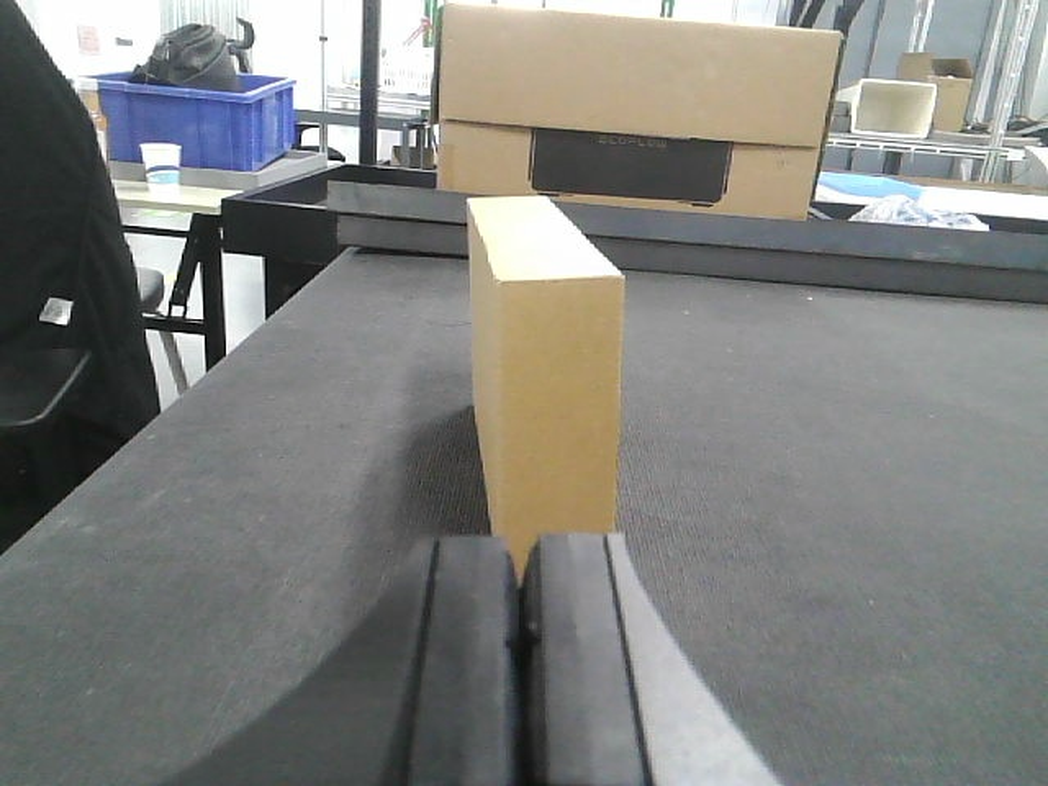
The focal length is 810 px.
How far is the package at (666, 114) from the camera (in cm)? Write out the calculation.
Physical size: about 46.5 cm
Edges: (437, 97), (826, 126)
Apparent size = sqrt((826 - 437)^2 + (126 - 97)^2) = 390 px
Distance = focal length * physical size / apparent size = 810 * 46.5 / 390 = 96.6 cm
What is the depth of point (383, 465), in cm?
48.8
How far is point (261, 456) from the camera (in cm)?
49.3
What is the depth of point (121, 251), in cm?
102.8
